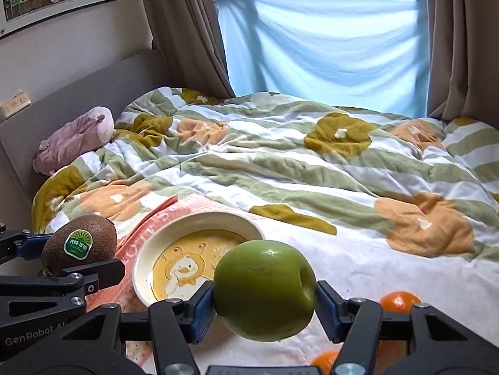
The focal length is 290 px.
Question: The green apple at 264,281 to the flowered quilt at 429,188, how far? I need it in millimetres. Use a full sentence.
Answer: From the green apple at 264,281 to the flowered quilt at 429,188 it is 791 mm.

Question: What's the grasp width for the green apple? I need it in millimetres. Use a full sentence.
Answer: Edge to edge, the green apple spans 45 mm.

Question: The green apple or the bowl: which one is nearer the camera? Use a full sentence.
Answer: Out of the green apple and the bowl, closest to the camera is the green apple.

